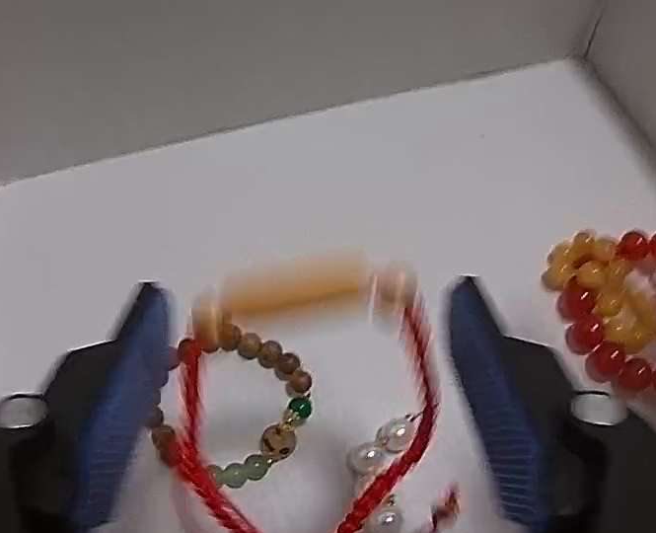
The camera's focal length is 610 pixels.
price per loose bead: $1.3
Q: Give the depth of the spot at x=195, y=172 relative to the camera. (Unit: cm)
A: 25.9 centimeters from the camera.
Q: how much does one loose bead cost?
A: one loose bead costs $1.3.
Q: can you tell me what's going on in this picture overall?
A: a gripper with two dark fingers is over a few bracelets or similar beaded pieces. there's a blurry one with a red braided cord and an orange-tan bar, one with brown and green beads, some pearl-like beads, and one with red and yellow beads at the right.
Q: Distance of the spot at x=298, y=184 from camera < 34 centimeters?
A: Yep
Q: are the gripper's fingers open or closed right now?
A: they're open, with a clear gap between them.
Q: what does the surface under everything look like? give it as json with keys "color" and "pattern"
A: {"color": "white", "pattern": "plain"}
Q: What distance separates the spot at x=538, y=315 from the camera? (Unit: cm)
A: The depth is 23.1 centimeters.
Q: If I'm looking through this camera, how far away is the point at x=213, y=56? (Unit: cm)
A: That's 23.1 centimeters.
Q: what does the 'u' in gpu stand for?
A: unit
